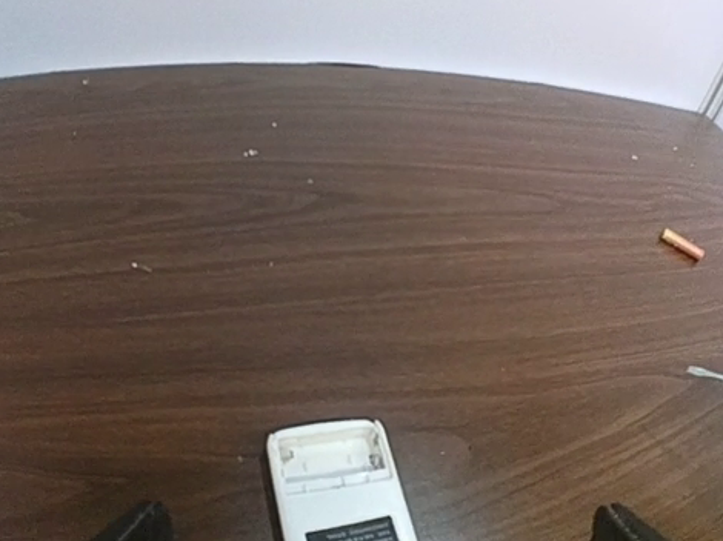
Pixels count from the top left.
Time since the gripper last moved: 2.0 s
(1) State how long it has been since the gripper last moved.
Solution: It has been 2.0 s since the gripper last moved.
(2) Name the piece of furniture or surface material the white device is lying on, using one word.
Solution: Wood
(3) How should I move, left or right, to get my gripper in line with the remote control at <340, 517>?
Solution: left
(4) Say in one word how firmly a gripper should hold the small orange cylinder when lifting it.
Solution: Gently
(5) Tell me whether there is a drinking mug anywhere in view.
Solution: No, there is no drinking mug in view.
